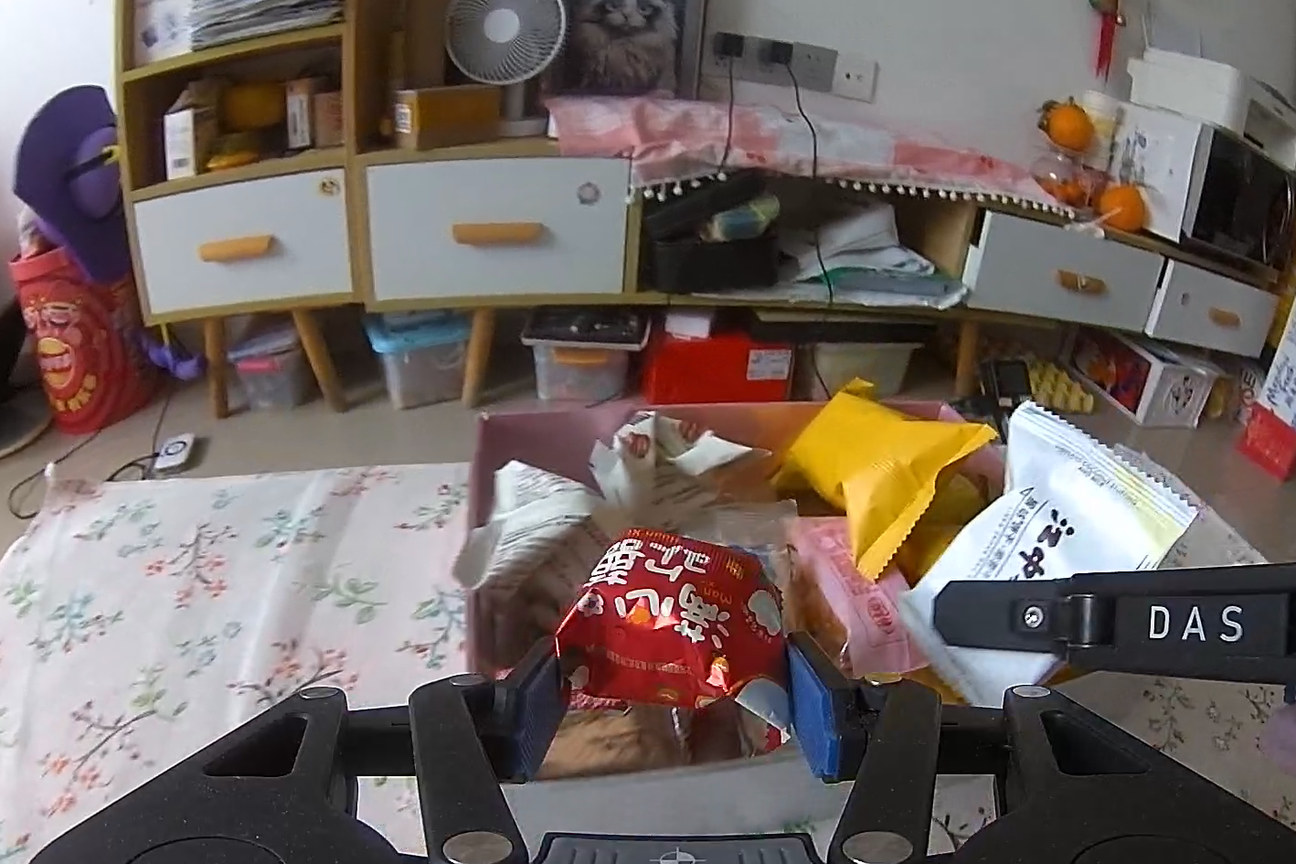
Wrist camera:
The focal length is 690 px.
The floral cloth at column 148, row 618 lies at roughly 23 centimetres from the camera.
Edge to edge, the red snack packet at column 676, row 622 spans 4 centimetres.
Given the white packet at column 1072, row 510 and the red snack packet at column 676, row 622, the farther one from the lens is the white packet.
